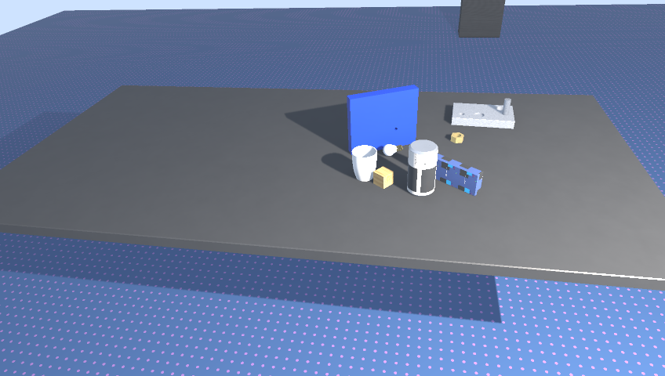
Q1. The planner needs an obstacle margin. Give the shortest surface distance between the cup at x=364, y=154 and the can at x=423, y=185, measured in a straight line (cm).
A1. 8.5

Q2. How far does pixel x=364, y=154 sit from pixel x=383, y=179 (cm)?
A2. 10.0

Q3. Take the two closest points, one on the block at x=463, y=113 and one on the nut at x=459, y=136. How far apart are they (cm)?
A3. 8.0

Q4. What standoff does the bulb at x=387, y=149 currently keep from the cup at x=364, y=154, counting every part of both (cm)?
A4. 8.2

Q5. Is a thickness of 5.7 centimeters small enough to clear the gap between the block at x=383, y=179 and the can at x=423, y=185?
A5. no

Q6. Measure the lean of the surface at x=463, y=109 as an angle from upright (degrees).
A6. 89

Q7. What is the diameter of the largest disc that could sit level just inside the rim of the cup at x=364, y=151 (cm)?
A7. 5.9

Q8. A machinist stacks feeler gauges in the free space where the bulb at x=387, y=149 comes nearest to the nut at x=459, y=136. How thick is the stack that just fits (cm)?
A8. 15.6

